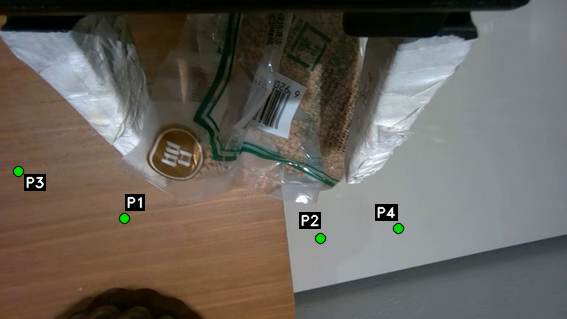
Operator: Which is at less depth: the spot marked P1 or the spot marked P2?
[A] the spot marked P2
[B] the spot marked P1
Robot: [B] the spot marked P1
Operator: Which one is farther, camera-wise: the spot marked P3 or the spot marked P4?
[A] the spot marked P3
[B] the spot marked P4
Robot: [B] the spot marked P4
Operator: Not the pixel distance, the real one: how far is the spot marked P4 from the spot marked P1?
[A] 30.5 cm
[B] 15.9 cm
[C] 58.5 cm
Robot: [A] 30.5 cm
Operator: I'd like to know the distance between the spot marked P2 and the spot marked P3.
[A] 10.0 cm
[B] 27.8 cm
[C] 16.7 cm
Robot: [B] 27.8 cm
